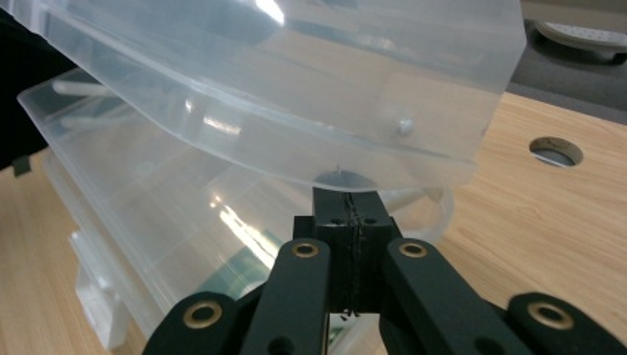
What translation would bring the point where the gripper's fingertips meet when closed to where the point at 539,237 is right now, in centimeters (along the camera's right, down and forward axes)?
(19.0, 4.7, 16.8)

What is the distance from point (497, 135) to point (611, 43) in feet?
5.208

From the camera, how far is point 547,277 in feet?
0.841

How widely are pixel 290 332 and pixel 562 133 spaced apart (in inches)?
17.11

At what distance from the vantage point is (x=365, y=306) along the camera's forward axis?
0.275 ft

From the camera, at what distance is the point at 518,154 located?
353mm

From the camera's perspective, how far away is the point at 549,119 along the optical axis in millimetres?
385

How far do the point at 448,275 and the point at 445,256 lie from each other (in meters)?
0.240

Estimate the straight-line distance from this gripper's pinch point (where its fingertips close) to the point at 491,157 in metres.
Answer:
0.309

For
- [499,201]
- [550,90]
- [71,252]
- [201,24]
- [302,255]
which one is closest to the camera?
[302,255]

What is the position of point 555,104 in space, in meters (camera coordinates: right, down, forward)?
(0.997, -0.299, 1.311)

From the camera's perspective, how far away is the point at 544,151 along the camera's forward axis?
35.1 cm

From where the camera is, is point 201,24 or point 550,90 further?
point 550,90

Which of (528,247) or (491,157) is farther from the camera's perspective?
(491,157)

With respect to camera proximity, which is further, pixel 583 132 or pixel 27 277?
pixel 583 132

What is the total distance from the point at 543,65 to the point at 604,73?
0.226m

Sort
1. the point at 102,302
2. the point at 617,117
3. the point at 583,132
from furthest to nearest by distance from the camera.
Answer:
the point at 617,117 → the point at 583,132 → the point at 102,302

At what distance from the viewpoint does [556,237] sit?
0.914 ft

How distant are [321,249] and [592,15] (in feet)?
4.745

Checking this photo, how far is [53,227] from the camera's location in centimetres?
36.8

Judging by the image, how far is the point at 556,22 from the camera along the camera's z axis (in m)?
1.125

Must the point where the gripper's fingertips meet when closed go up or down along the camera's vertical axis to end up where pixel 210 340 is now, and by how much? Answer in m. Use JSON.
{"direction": "down", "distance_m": 0.019}

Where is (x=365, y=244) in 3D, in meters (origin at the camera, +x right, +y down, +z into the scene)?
(0.013, 0.017, 0.081)

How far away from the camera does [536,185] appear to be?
0.320m

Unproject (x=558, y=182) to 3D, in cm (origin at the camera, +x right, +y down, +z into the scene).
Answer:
(24.5, 0.6, 31.9)

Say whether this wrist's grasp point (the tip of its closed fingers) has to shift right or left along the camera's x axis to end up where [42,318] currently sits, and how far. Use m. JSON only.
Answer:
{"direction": "left", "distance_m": 0.253}

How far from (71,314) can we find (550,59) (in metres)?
1.972
